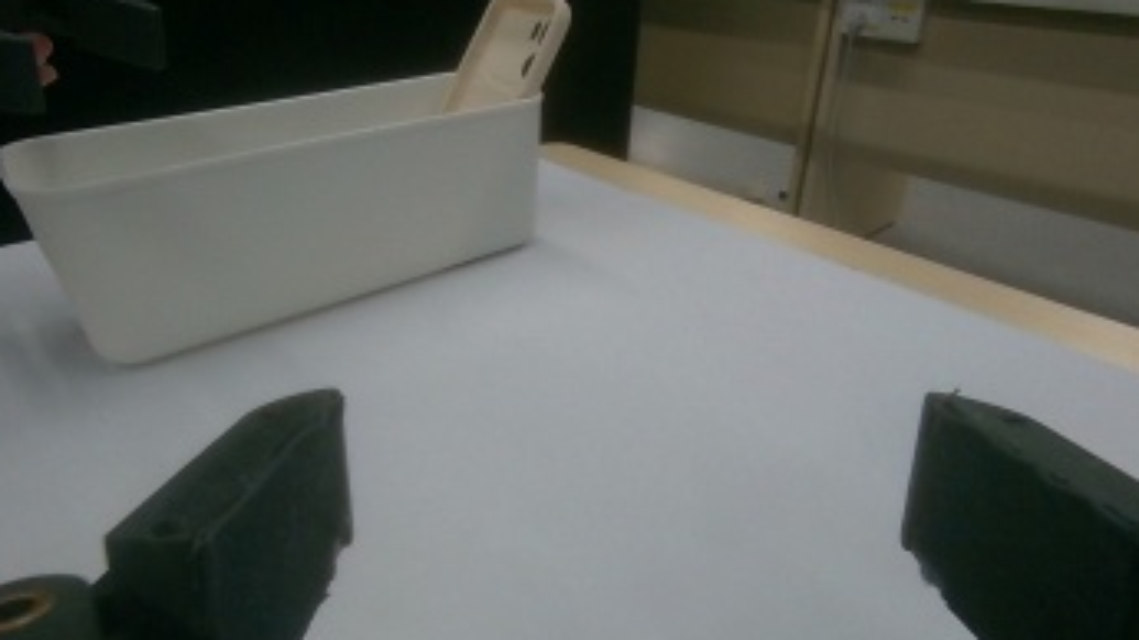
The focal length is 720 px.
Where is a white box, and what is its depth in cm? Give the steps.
Pixel: (222, 219)
Edges: (46, 256), (532, 180)
Apparent size = √((532 − 46)² + (256 − 180)²) = 492 px
Physical size ≈ 25.3 cm
Distance from the camera = focal length × physical size ÷ apparent size = 720 × 25.3 ÷ 492 = 37.0 cm
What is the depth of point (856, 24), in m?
1.57
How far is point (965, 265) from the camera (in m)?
2.02
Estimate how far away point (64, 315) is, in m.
0.40
